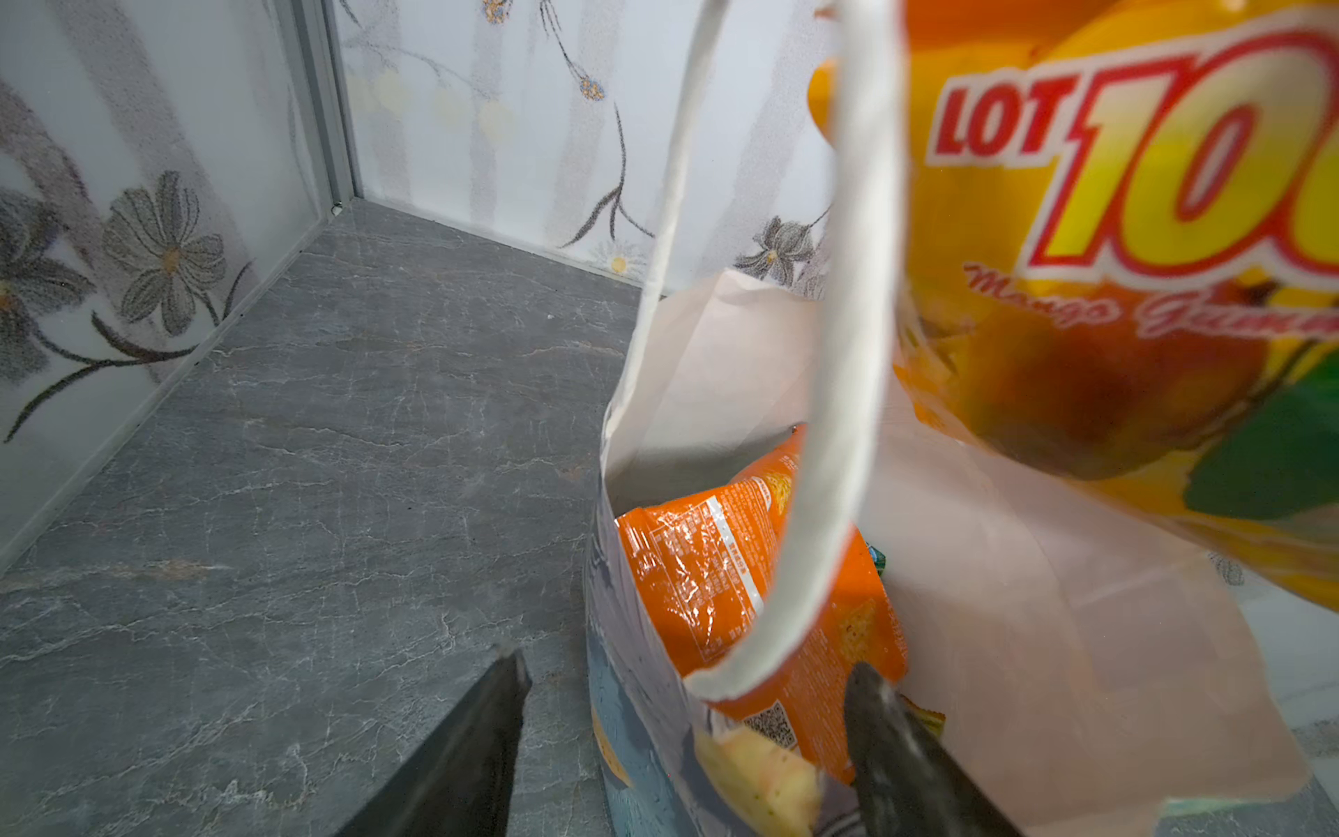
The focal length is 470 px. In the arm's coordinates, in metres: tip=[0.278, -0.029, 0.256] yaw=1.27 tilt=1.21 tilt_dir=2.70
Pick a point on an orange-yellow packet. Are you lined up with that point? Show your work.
Orange-yellow packet: at (699, 545)
Where the gripper would land if it went straight down: (679, 683)
Gap right in the image: about 0.025 m
Gap up in the image: about 0.055 m
Image right, in the arm's axes = (cos(yaw), sin(yaw)) = (cos(1.27), sin(1.27)) = (0.296, 0.955)
Image up, in the arm's axes = (-sin(yaw), cos(yaw)) = (-0.955, 0.296)
Move = gap right * image right + gap up * image up = 0.025 * (0.296, 0.955) + 0.055 * (-0.955, 0.296) = (-0.045, 0.040) m
Goal = tip + move = (0.278, -0.029) + (-0.045, 0.040) = (0.233, 0.011) m
Distance to move = sqrt((-0.045)^2 + 0.040^2) = 0.060 m
Lined up (within 0.02 m)? 0.060 >= 0.02, so no
